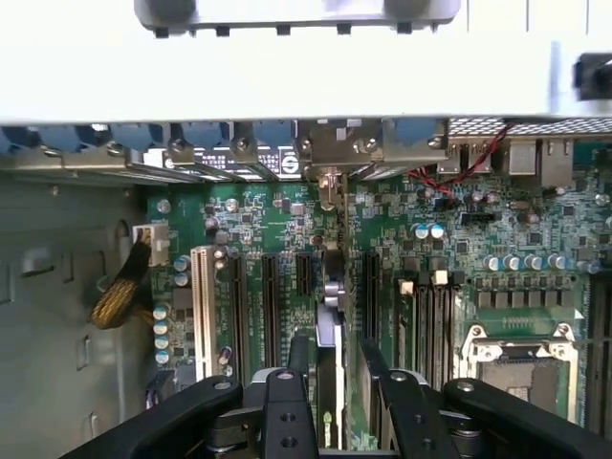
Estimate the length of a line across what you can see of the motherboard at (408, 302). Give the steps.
Real span ≈ 27.3 cm
Opposite edges: (154, 329), (590, 283)
Span in the image = √((590 - 154)² + (329 - 283)²) = 438 px
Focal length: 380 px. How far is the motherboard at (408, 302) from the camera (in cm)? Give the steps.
Distance = focal length × real span / span in the image = 380 × 27.3 / 438 = 23.7 cm
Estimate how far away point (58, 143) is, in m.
0.109
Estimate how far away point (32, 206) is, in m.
0.144
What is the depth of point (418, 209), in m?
0.230
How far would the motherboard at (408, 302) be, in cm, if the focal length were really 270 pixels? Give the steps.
Distance = focal length × real span / span in the image = 270 × 27.3 / 438 = 16.8 cm
